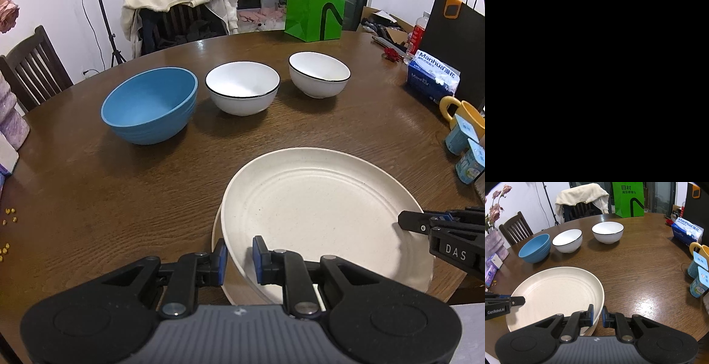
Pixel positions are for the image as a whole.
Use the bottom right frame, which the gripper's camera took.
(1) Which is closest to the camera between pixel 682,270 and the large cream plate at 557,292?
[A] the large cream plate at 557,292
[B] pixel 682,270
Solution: [A] the large cream plate at 557,292
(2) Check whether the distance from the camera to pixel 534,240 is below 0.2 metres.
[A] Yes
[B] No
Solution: [B] No
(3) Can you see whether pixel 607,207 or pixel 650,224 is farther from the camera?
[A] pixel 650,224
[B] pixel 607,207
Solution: [B] pixel 607,207
